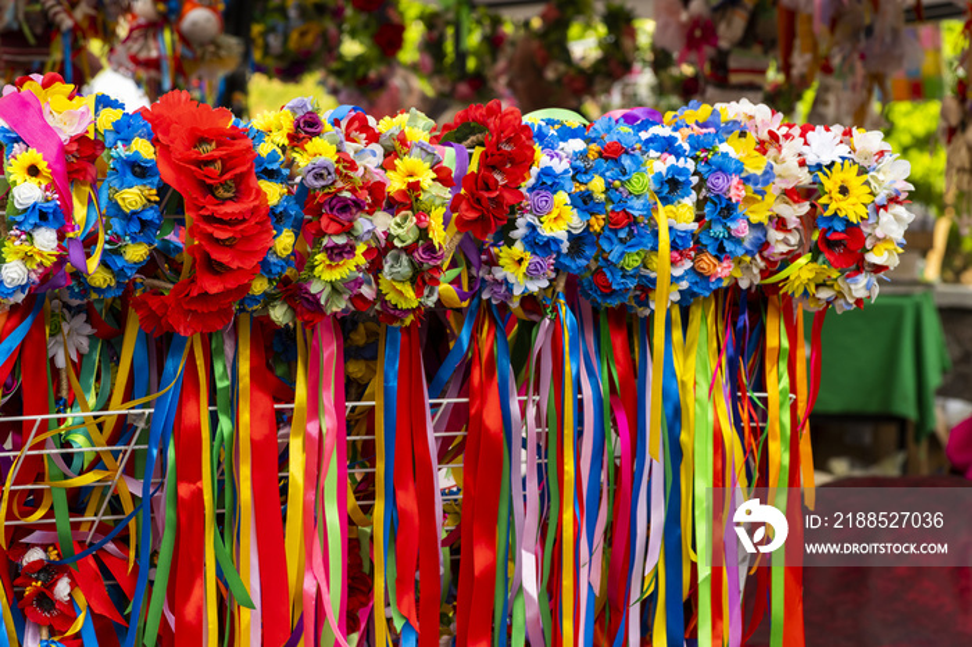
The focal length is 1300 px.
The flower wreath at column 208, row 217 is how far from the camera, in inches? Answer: ~43.9in
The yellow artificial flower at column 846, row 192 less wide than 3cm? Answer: Nope
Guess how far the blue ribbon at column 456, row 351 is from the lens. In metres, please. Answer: ~1.257m
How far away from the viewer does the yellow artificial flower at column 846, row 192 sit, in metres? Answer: ~1.283m
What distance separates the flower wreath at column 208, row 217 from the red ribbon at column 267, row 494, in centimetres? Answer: ~26.9cm
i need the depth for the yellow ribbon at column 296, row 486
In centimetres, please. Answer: ~121.5cm
